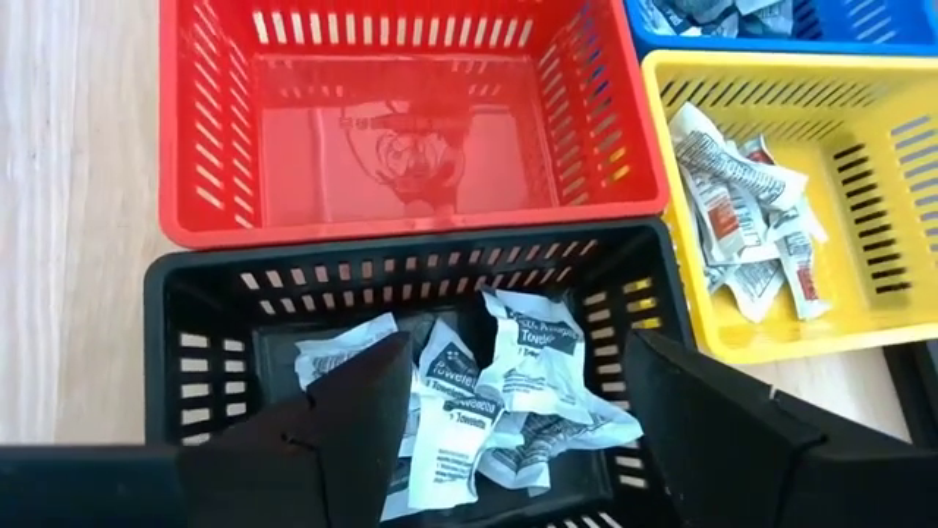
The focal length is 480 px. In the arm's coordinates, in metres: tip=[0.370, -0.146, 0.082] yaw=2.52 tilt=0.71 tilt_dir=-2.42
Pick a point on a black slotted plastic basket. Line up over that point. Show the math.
Black slotted plastic basket: at (192, 314)
Spot straight below the gripper: (468, 374)
Error right in the picture ≈ -0.082 m
Error up in the picture ≈ 0.011 m
Picture right, in the arm's axes = (cos(yaw), sin(yaw)) = (cos(2.52), sin(2.52)) = (-0.813, 0.582)
Picture up, in the arm's axes = (-sin(yaw), cos(yaw)) = (-0.582, -0.813)
Move = error right × picture right + error up × picture up = -0.082 × (-0.813, 0.582) + 0.011 × (-0.582, -0.813) = (0.060, -0.057) m
New position = tip + move = (0.370, -0.146) + (0.060, -0.057) = (0.430, -0.203) m
Length of the move = √(0.060² + (-0.057)²) = 0.083 m
Lined up before moving (within 0.02 m)? 0.083 ≥ 0.02, so no
